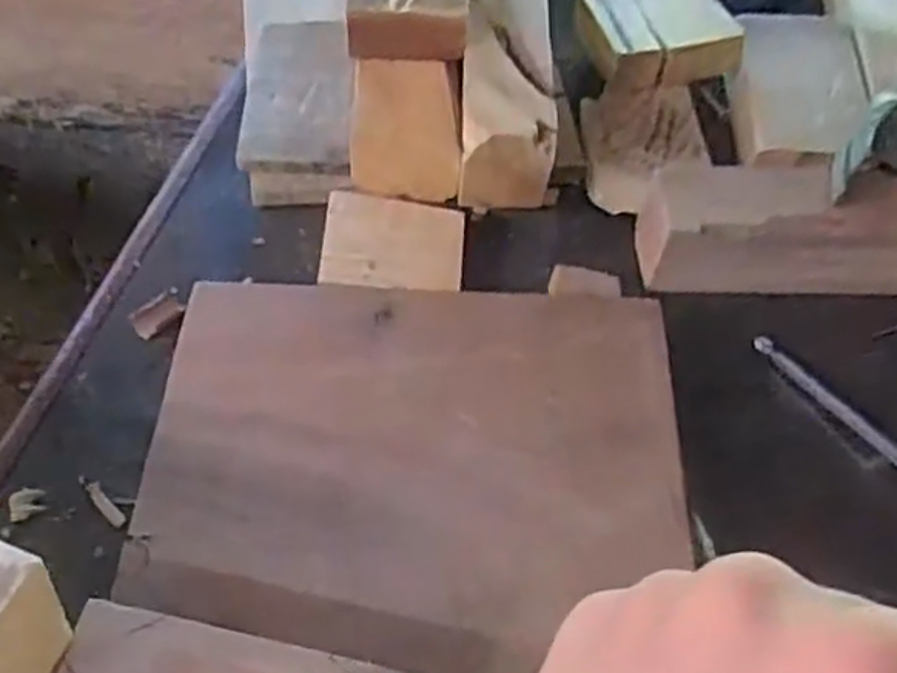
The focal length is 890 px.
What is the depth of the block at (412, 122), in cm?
45.0
